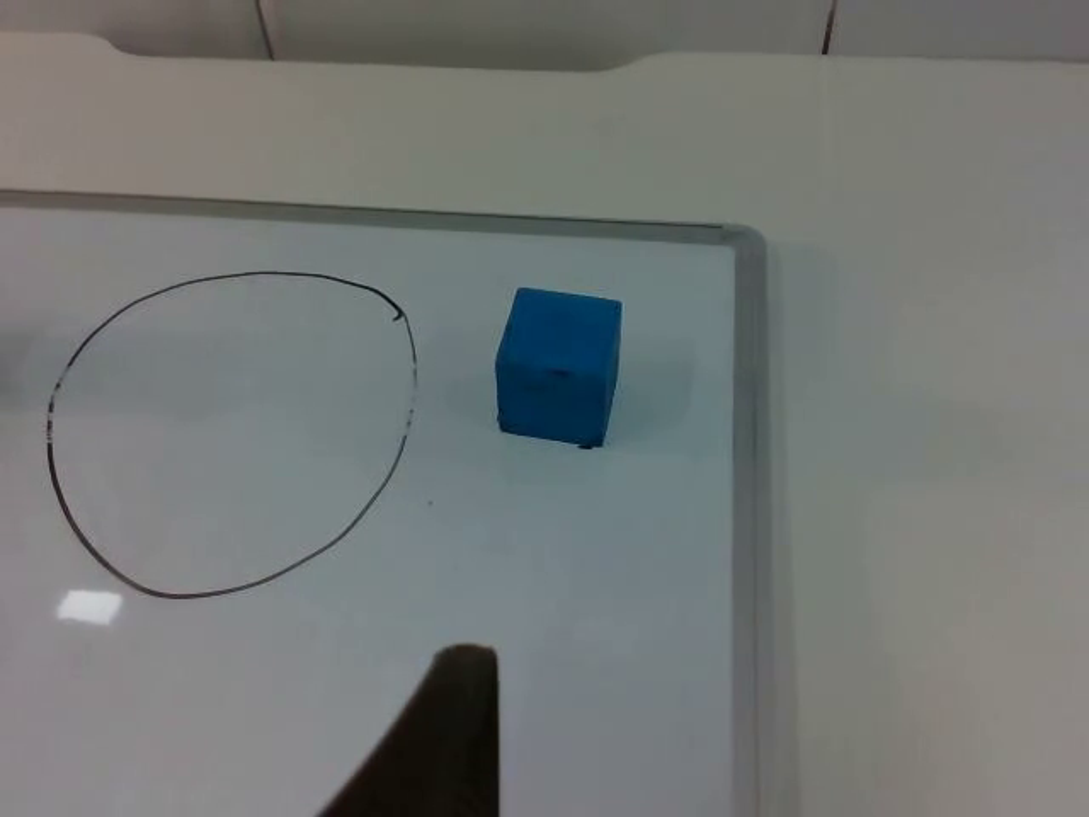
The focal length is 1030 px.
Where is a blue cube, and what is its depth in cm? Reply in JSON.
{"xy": [558, 365], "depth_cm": 44.6}
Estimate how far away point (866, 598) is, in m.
0.43
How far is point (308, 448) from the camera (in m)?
0.48
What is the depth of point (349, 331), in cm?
53.8
